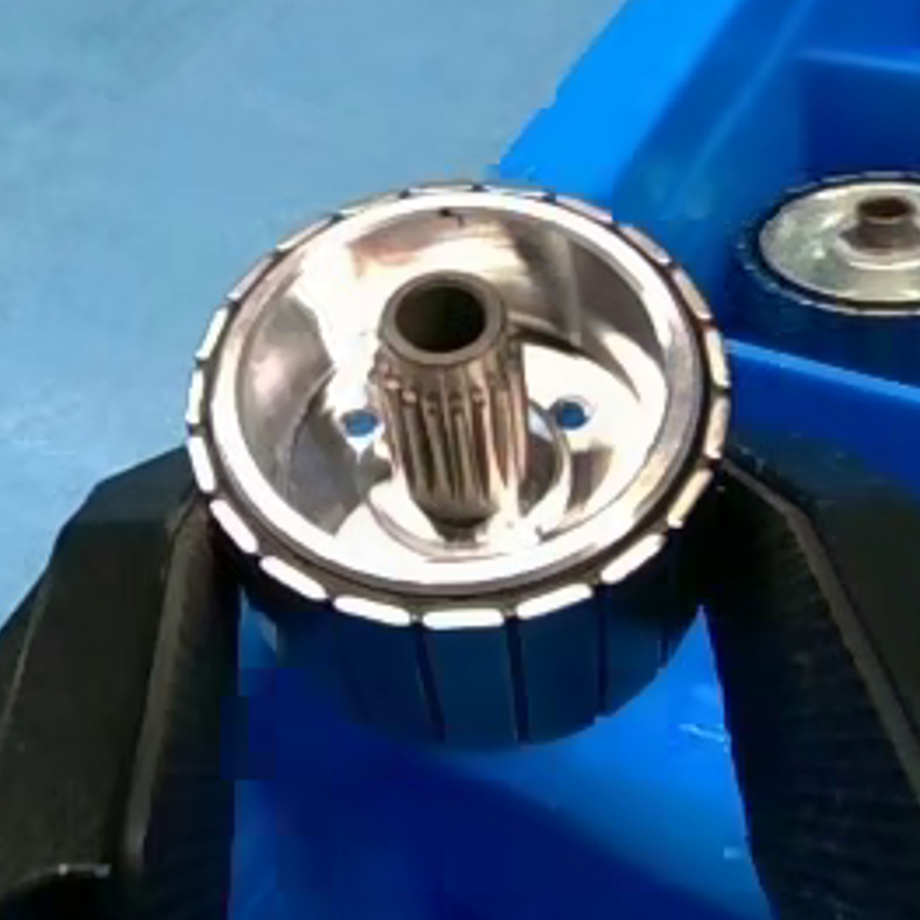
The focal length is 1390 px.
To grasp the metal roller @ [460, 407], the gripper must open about 34 millimeters.
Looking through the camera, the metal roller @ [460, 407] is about 86 millimeters away.
